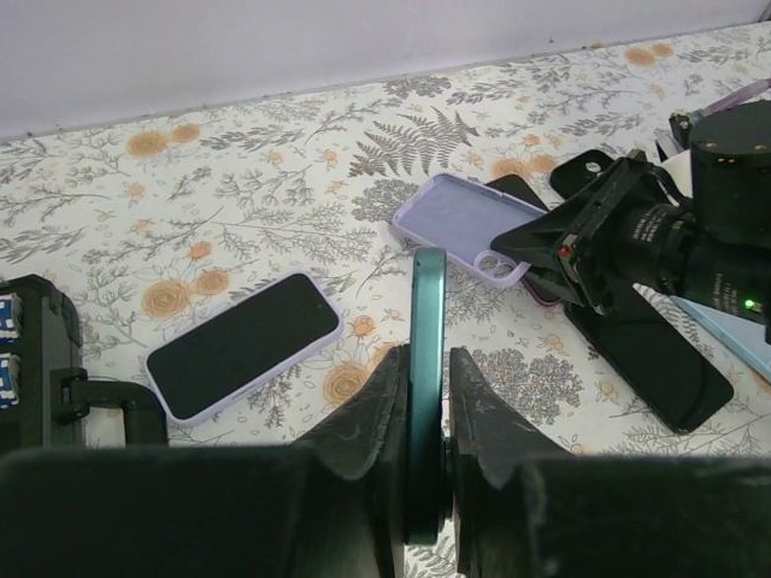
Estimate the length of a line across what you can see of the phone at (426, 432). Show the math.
Physical size: about 6.2 cm
Edge pixels: (426, 248), (426, 544)
Size in pixels = 544 - 248 = 296 px
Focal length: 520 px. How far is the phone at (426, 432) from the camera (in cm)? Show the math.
Depth = focal length * physical size / size in pixels = 520 * 6.2 / 296 = 10.9 cm
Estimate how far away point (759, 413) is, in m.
0.43
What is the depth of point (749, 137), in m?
0.24
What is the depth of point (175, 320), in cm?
43.8
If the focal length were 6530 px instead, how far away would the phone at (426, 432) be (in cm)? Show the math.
Depth = focal length * physical size / size in pixels = 6530 * 6.2 / 296 = 136.8 cm
